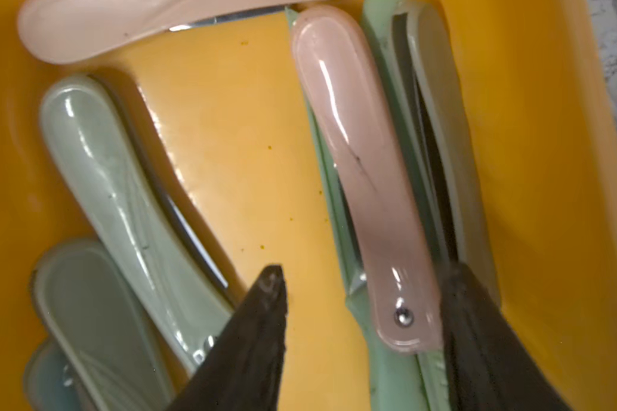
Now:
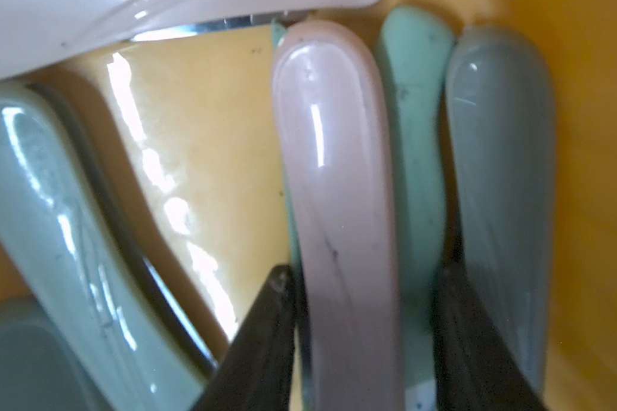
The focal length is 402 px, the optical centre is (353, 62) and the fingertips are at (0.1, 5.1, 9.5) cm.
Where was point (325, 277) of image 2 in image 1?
[355, 177]
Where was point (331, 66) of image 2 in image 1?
[330, 33]
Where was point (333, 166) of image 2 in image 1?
[343, 99]
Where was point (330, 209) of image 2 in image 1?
[348, 130]
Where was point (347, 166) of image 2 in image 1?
[354, 98]
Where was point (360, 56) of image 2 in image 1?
[349, 24]
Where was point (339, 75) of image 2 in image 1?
[337, 38]
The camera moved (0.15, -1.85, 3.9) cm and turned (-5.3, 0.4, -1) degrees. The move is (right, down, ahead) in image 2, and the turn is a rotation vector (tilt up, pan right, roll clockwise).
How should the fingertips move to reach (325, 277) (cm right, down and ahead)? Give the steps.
In image 1: (355, 177)
Lens distortion: small
Corrected for the turn = (355, 177) rotated by (5.3, -0.4, 1) degrees = (351, 138)
Shift in y = 138 - 277 = -139 px
Pixels from centre = 138 - 62 = 76 px
Depth = (focal length · move down - pixels from centre · move ahead) / shift = (402 · (-1.85) - 76 · 3.9) / (-139) = (-743.7 - 296.4) / (-139) = -1040.1 / (-139) = 7.5 cm
Right of the camera ≈ -0.5 cm
Down from the camera ≈ 3.7 cm
From the fingertips = (right, down, depth) - fingertips = (-0.5, 3.7, 7.5) - (0.1, 5.1, 9.5) = (-0.6, -1.4, -2.0) cm
Would closing now pinch that exact spot? no
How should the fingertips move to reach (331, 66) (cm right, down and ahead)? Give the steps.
In image 1: (330, 33)
Lens distortion: small
Corrected for the turn = (330, 33) rotated by (5.3, -0.4, 1) degrees = (328, -5)
Shift in y = -5 - 66 = -71 px
Pixels from centre = -5 - 62 = -67 px
Depth = (focal length · move down - pixels from centre · move ahead) / shift = (402 · (-1.85) - (-67) · 3.9) / (-71) = (-743.7 - (-261.3)) / (-71) = -482.4 / (-71) = 6.8 cm
Right of the camera = (x - centre x) · depth / focal length = (331 - 353) · 6.8 / 402 = -0.4 cm
Down from the camera = (y - centre y) · depth / focal length = (66 - 62) · 6.8 / 402 = 0.1 cm
From the fingertips = (right, down, depth) - fingertips = (-0.4, 0.1, 6.8) - (0.1, 5.1, 9.5) = (-0.5, -5.0, -2.7) cm
Would closing now pinch that exact spot? no
